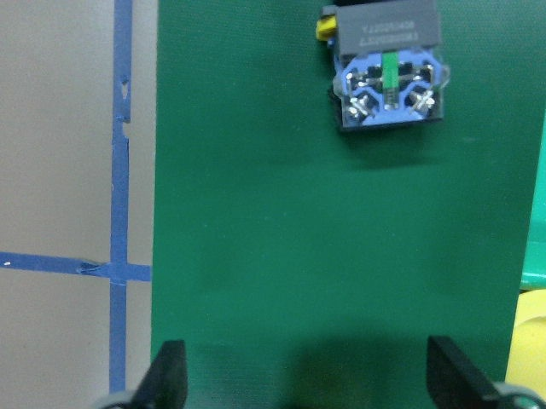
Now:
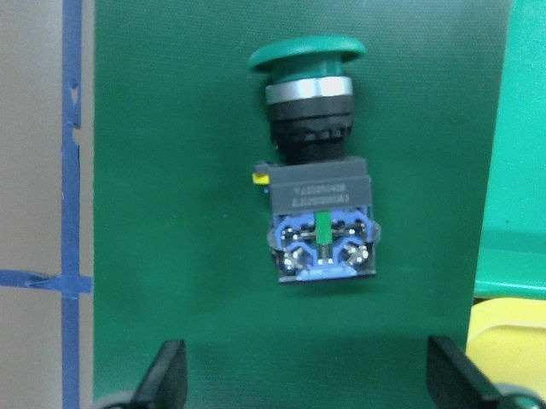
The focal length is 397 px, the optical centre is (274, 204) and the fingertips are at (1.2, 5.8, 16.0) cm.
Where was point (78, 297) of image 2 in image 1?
[125, 284]
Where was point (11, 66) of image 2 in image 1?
[64, 64]
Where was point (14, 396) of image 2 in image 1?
[63, 377]
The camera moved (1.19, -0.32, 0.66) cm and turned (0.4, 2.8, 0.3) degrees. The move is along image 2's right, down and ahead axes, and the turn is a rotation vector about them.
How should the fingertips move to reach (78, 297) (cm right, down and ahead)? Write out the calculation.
In image 1: (125, 284)
Lens distortion: small
Corrected for the turn = (125, 284) rotated by (-0.4, -2.8, -0.3) degrees = (103, 289)
Parallax in x = 103 - 78 = 25 px
Pixels from centre = 103 - 274 = -171 px
Depth = (focal length * move right - pixels from centre * move ahead) / parallax = (397 * 1.19 - (-171) * 0.66) / 25 = (472.43 - (-112.86)) / 25 = 585.29 / 25 = 23.4 cm
Right of the camera = (x - centre x) * depth / focal length = (78 - 274) * 23.4 / 397 = -11.6 cm
Down from the camera = (y - centre y) * depth / focal length = (297 - 204) * 23.4 / 397 = 5.5 cm
Offset = (right, down, depth) - fingertips = (-11.6, 5.5, 23.4) - (1.2, 5.8, 16.0) = (-12.8, -0.3, 7.4) cm
Is that point where the fingertips would close? no
